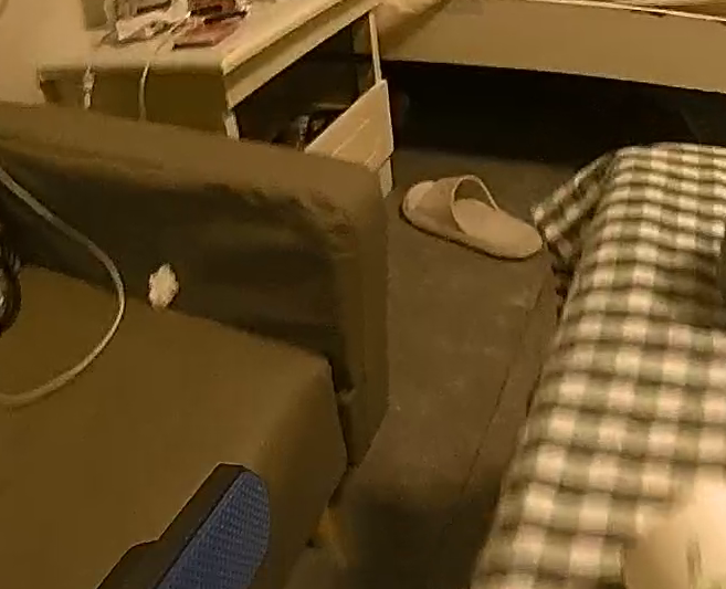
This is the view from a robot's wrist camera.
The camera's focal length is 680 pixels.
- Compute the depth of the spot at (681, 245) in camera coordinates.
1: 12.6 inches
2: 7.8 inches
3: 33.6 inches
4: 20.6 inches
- 1
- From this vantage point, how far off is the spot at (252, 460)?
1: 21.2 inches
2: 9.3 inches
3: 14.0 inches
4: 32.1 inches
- 1
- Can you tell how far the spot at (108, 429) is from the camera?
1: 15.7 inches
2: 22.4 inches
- 2
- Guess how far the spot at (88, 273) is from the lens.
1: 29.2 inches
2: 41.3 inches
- 1
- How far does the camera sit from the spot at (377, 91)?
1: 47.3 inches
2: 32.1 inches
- 1
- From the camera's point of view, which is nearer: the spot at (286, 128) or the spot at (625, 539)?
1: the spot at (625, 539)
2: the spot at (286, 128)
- 1
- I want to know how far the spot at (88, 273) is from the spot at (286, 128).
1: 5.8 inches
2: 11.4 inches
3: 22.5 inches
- 3
